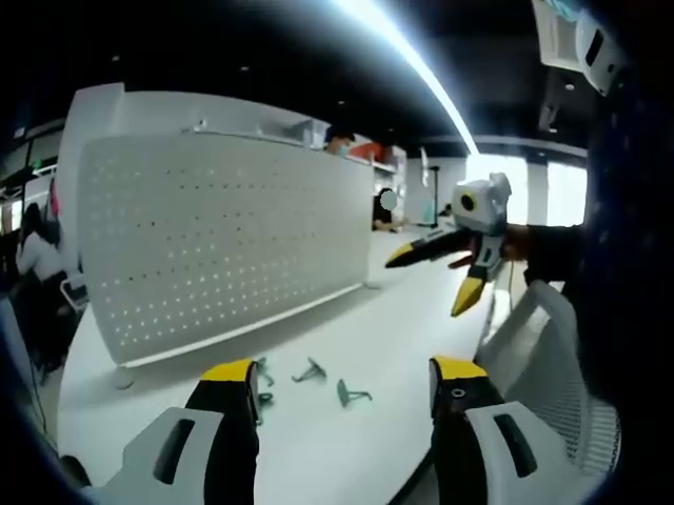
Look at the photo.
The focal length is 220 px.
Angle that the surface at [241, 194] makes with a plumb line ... 0°
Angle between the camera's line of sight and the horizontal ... 12°
